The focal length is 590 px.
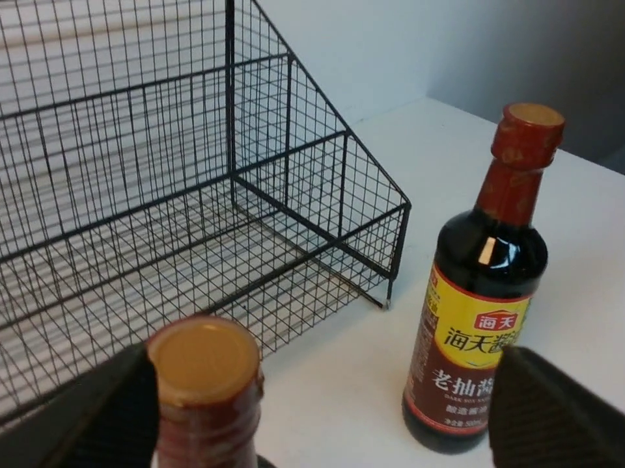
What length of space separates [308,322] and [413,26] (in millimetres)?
510

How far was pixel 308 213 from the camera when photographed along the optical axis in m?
0.683

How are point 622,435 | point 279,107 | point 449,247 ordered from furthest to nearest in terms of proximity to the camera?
1. point 279,107
2. point 449,247
3. point 622,435

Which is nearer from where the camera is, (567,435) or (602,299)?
(567,435)

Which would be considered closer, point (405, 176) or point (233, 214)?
point (233, 214)

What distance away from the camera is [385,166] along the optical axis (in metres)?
0.809

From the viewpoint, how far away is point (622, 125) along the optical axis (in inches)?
71.20

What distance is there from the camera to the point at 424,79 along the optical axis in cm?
92.4

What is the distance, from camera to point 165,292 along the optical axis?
0.543 m

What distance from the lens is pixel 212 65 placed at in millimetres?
622

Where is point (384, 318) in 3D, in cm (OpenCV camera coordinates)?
(6.7, 7.9, 54.7)

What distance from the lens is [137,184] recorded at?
62.4 cm

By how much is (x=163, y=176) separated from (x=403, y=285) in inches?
11.17

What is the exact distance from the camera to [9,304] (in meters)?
0.509

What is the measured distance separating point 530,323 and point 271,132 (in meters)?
0.376

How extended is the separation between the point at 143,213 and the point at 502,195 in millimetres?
433

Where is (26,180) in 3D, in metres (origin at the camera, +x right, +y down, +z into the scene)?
(-0.258, -0.048, 0.535)

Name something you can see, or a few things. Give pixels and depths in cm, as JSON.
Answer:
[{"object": "rack", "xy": [90, 195], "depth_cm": 58.8}]
